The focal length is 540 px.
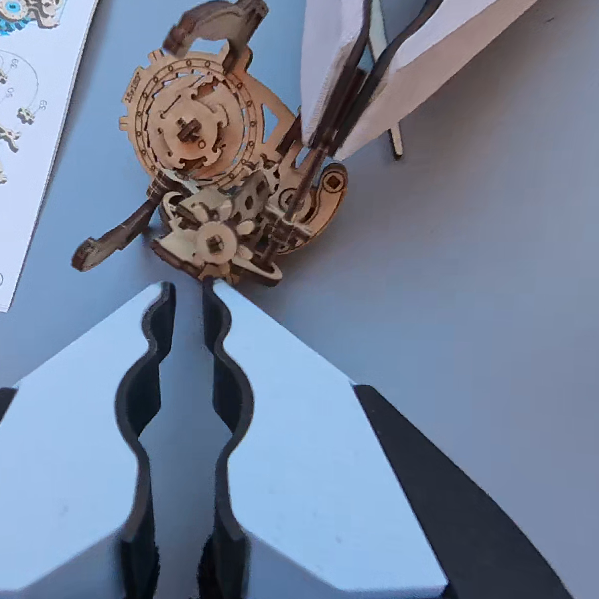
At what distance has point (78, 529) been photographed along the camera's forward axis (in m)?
0.064

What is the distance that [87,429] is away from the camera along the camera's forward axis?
3.15 inches

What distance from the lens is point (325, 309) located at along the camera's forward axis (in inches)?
7.07

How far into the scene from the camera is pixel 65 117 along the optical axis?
0.648ft

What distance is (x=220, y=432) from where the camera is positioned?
0.164m

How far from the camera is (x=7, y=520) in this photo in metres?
0.064

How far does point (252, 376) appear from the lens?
97mm

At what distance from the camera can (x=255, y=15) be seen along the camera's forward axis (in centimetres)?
13.8

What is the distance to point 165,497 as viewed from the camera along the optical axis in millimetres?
157
